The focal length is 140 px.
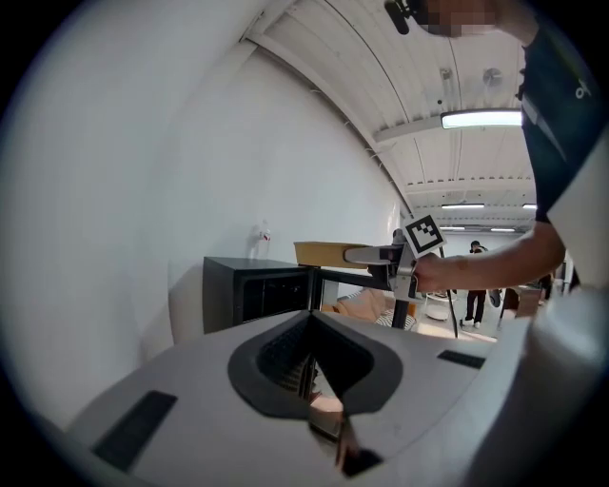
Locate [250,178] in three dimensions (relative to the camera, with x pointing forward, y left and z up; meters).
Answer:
(0.766, 0.329, 0.373)

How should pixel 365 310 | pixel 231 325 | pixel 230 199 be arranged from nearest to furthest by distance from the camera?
pixel 231 325
pixel 230 199
pixel 365 310

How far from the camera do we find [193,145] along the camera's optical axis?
1.675ft

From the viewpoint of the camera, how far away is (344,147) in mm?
1471

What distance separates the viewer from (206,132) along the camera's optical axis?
544 mm

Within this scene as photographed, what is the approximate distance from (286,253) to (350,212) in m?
0.94

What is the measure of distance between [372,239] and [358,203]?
648mm

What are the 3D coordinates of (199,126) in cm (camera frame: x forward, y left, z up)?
(50.9, 54.9, 58.8)

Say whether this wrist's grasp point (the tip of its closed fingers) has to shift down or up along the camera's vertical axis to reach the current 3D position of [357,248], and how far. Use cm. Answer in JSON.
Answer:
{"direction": "up", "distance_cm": 4.2}

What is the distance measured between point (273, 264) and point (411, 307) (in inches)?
79.21

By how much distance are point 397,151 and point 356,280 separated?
2625 mm

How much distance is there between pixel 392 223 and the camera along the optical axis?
9.163 feet

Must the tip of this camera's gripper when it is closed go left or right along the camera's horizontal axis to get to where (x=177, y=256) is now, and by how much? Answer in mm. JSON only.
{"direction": "left", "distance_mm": 600}

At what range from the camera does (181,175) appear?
49.6 cm

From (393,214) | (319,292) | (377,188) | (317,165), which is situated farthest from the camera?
(393,214)

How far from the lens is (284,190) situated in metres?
0.94

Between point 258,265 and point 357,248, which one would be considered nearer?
point 357,248

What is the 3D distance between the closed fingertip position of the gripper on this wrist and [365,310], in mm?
1573

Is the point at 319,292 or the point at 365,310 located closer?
the point at 319,292

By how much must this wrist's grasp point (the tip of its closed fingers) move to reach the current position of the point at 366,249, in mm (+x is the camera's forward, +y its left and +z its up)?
(126, -94, 40)

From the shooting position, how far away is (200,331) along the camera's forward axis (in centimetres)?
57.3

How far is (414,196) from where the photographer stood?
333.5 cm

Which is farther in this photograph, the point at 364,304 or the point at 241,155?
the point at 364,304

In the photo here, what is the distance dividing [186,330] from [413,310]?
234.0 centimetres

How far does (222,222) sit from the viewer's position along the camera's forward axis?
2.196ft

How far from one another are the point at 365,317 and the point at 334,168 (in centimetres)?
154.3

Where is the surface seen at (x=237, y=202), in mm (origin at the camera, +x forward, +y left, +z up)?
(721, 379, 218)
